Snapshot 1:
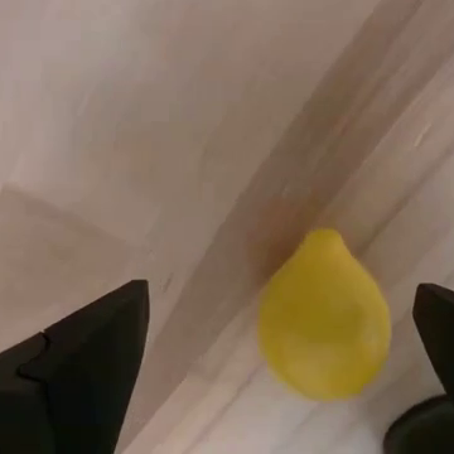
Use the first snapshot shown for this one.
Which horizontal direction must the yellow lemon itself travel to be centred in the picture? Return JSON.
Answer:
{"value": "left"}
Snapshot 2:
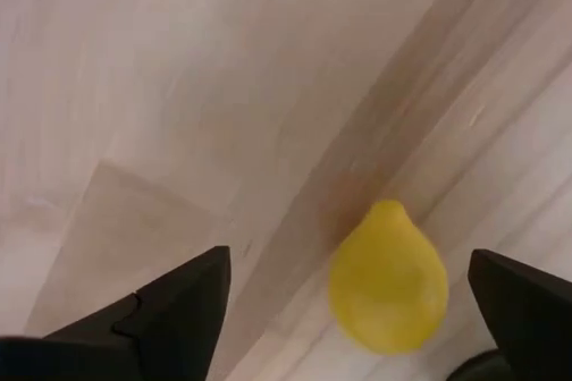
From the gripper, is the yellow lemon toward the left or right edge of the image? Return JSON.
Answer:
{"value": "right"}
